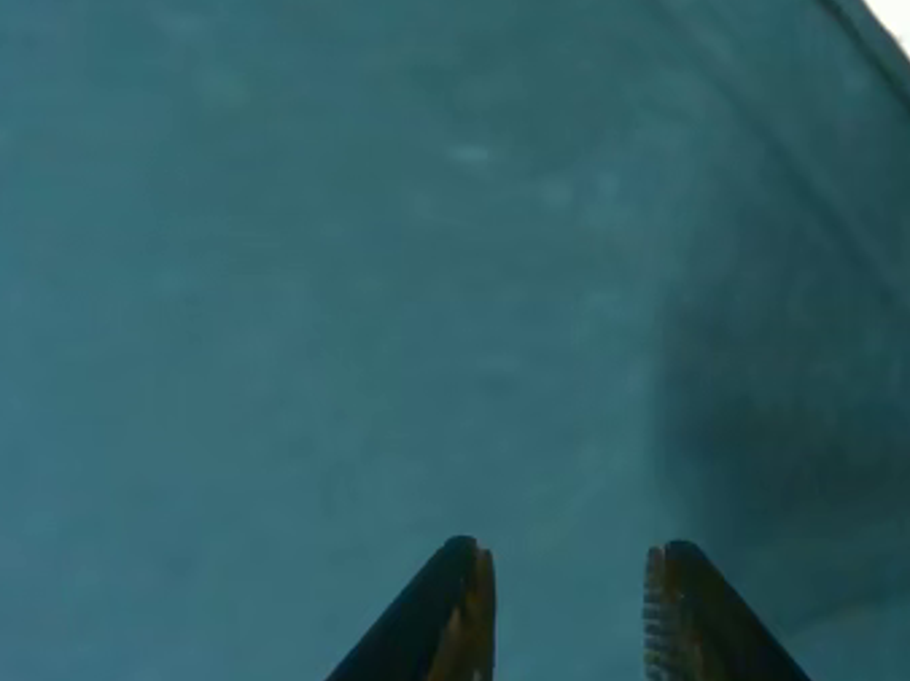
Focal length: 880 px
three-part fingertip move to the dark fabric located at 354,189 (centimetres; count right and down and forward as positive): [-3.7, -2.1, 7.0]
